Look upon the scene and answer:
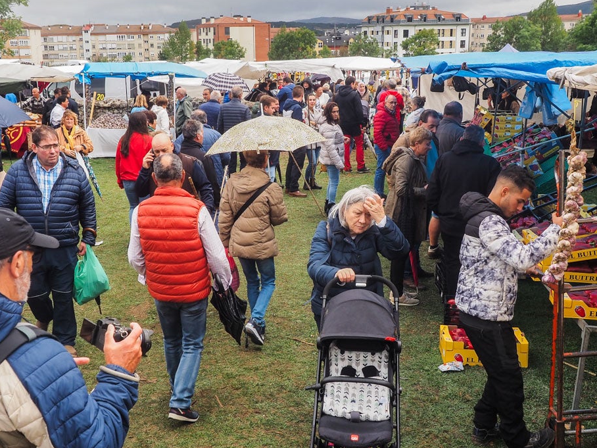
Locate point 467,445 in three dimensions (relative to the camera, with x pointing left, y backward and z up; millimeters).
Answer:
(-1148, -4273, -1506)

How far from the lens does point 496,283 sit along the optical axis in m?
3.96

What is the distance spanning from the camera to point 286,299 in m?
6.97

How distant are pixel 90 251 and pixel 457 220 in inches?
133

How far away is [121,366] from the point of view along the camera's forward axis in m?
2.06

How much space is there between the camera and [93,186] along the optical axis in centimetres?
1252

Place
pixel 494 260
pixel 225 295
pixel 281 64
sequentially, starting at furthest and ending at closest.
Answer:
pixel 281 64 > pixel 225 295 > pixel 494 260

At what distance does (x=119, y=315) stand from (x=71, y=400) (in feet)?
16.3

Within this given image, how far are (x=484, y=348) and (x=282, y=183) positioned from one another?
9.47m

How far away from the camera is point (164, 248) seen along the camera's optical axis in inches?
167

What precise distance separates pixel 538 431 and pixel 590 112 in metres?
11.6

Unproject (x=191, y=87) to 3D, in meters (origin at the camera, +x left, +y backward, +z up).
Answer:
(5.90, -33.46, 7.49)

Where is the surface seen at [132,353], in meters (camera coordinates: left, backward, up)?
(0.58, -2.11, -0.45)

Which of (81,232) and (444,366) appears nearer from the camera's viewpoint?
(444,366)

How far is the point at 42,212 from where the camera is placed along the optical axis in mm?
4935

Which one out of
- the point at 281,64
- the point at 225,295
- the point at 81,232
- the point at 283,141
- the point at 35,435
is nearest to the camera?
the point at 35,435

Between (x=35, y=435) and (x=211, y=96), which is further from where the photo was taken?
(x=211, y=96)

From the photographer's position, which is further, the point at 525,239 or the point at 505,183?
the point at 525,239

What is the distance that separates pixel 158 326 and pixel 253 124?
228 centimetres

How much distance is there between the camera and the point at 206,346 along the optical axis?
585 cm

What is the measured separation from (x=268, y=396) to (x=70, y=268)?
1979 millimetres

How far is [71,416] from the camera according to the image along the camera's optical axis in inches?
68.9

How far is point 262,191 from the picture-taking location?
544cm
